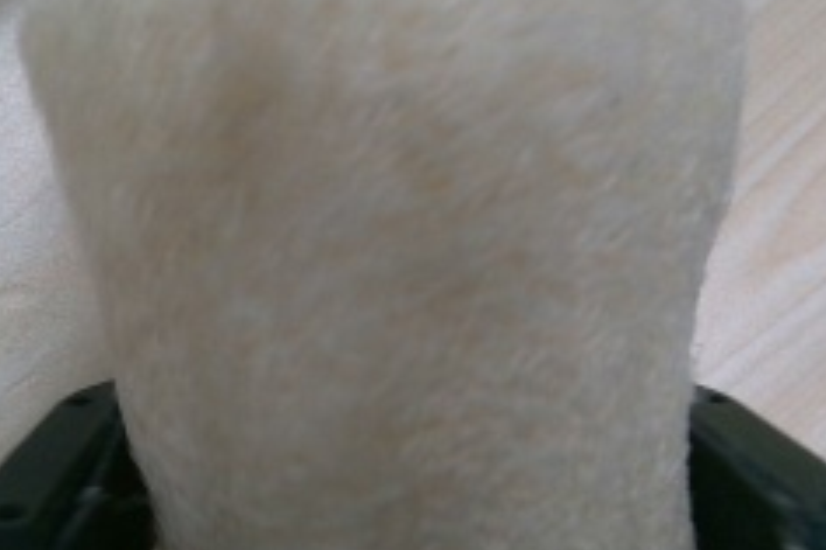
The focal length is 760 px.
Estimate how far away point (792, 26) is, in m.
0.128
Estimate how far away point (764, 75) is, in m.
0.128
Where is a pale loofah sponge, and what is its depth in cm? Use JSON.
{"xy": [393, 148], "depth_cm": 5.1}
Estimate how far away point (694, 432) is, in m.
0.082
